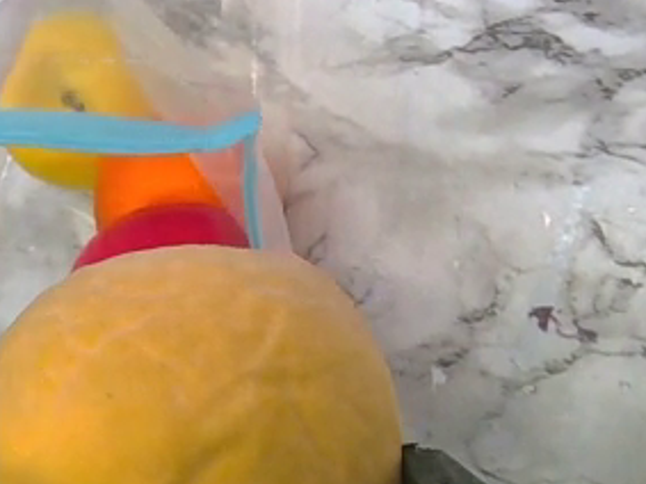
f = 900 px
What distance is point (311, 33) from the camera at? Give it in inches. 15.7in
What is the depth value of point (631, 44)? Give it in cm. 33.3cm
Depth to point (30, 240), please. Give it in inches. 18.4in
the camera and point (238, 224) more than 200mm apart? yes
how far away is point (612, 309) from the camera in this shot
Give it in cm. 32.3cm
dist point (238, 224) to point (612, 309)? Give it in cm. 13.4cm
